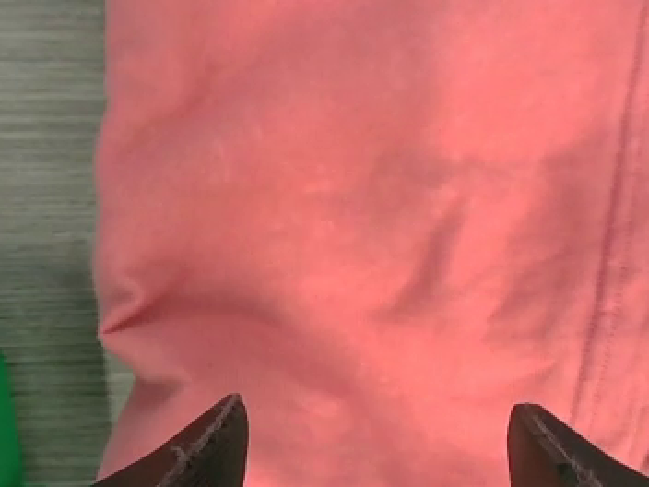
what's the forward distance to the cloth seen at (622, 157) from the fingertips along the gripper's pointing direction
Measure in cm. 11.4 cm.
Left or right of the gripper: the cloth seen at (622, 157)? Right.
